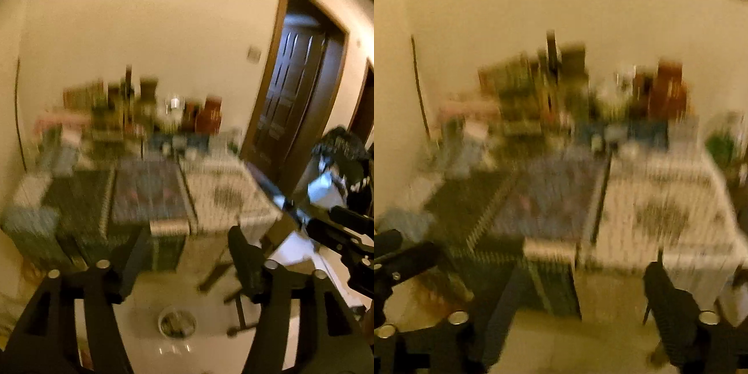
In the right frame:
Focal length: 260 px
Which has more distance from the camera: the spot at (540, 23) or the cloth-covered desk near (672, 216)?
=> spot at (540, 23)
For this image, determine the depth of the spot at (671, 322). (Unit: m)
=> 0.073
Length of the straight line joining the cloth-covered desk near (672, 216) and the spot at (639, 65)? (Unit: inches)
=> 26.0
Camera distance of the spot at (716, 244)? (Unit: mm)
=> 345
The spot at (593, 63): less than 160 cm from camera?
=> Yes.
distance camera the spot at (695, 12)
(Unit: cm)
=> 65.2
